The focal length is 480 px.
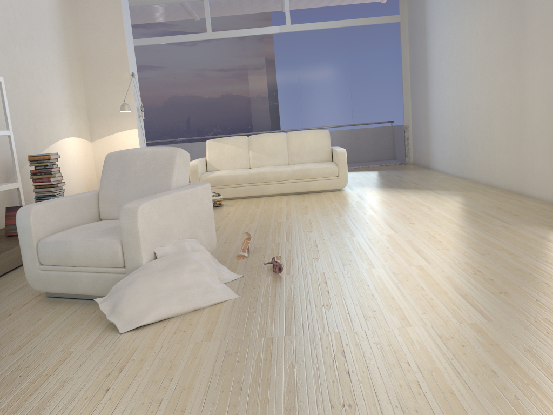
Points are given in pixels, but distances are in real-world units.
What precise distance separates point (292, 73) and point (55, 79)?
4.64m

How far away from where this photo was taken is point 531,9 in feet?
15.3

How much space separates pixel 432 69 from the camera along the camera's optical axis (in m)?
7.88

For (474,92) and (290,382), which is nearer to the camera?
(290,382)

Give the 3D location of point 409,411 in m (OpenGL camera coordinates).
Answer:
(0.42, -0.64, -1.50)

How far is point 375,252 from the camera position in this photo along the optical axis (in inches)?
133

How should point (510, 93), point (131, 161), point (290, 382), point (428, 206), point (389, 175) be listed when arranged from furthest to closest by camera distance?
point (389, 175) > point (510, 93) > point (428, 206) > point (131, 161) > point (290, 382)

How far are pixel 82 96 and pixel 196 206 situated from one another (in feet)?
15.3

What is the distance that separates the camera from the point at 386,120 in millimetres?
9499

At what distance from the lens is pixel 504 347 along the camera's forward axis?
1856 mm

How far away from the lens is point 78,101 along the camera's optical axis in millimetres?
6767

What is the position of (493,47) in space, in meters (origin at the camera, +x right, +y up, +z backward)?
(2.51, 1.85, -5.53)

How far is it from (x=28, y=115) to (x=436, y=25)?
5983mm

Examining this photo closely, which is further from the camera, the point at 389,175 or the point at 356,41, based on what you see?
the point at 356,41

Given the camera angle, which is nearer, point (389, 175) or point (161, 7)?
point (389, 175)

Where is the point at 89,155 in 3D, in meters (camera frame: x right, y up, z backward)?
(-2.73, 0.76, -6.99)

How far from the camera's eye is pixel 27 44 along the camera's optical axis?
552cm

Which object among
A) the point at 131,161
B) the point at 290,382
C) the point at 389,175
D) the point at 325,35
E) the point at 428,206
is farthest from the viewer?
the point at 325,35

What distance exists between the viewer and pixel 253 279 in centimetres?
298

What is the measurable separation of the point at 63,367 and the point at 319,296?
1.28m

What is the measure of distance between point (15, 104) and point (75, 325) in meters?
3.69

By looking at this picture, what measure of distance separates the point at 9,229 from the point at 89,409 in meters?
3.17

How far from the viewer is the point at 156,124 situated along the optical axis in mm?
13956
